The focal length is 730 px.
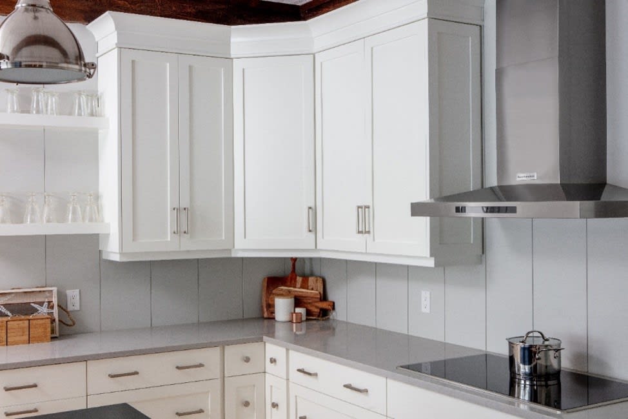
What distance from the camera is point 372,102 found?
333cm

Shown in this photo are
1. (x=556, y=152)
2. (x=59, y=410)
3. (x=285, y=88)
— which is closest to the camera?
(x=556, y=152)

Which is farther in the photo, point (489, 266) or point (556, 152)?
point (489, 266)

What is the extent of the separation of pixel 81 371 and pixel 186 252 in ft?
2.66

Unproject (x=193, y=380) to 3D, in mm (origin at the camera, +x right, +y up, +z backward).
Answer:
(-567, -801, -3443)

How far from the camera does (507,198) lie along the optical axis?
2.57 metres

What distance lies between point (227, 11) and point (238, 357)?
1.90 meters

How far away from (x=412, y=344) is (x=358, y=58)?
1339 millimetres

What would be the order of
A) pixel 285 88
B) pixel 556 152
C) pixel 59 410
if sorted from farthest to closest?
1. pixel 285 88
2. pixel 59 410
3. pixel 556 152

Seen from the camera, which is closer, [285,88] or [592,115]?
[592,115]

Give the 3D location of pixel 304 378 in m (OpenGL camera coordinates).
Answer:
(-0.05, -0.77, -3.36)

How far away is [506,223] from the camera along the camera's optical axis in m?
3.06

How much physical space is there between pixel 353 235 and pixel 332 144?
470 mm

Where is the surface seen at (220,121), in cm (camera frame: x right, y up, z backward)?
(-48, 46, -379)

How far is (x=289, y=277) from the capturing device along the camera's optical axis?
430 cm

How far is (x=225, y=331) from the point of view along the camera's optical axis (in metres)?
3.76

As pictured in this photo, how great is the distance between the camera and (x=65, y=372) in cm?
313

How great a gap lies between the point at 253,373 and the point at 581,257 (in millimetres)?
1676

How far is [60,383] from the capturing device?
3125 mm

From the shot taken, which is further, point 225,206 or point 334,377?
point 225,206

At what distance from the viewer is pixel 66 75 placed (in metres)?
1.96

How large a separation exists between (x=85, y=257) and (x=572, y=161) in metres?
2.41

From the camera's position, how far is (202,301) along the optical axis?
4.09 metres
